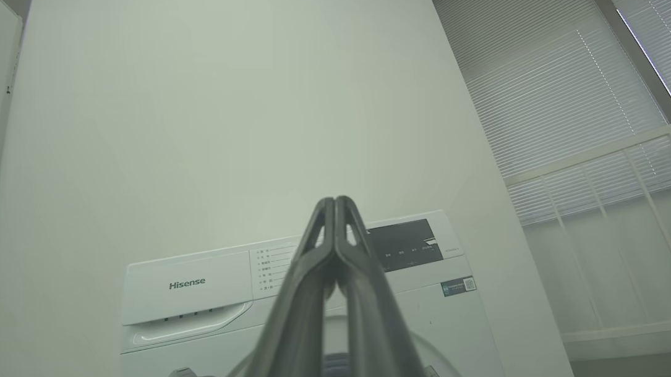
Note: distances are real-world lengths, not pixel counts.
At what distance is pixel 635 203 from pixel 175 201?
6.668ft

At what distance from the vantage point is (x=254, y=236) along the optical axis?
3.561 feet

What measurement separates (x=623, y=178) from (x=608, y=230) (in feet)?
0.88

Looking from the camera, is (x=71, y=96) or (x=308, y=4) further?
(x=308, y=4)

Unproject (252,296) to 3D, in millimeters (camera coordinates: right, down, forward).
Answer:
(-138, 180, 508)

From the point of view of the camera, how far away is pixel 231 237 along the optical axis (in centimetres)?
107.5

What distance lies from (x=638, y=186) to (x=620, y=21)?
805 mm

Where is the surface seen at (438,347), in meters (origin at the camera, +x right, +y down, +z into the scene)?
(0.177, 0.273, 0.512)

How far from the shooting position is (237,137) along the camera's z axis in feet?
3.89

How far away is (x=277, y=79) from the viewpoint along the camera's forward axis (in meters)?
1.28

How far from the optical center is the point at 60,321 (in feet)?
3.07

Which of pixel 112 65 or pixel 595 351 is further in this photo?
pixel 595 351

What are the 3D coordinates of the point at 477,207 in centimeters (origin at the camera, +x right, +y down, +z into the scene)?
(59.0, 8.2, 124.1)

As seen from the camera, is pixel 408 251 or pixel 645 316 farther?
pixel 645 316

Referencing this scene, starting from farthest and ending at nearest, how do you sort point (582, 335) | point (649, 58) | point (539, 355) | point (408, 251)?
point (582, 335), point (649, 58), point (539, 355), point (408, 251)

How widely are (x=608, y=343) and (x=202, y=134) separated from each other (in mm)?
2126

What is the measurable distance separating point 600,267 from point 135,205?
2.10 metres

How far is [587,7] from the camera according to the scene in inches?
55.34

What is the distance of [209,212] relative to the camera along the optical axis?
1.09m

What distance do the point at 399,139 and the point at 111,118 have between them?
1125 mm

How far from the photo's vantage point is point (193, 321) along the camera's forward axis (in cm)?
48.6

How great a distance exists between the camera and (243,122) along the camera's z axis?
1.21m

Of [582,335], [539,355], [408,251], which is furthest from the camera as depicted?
[582,335]
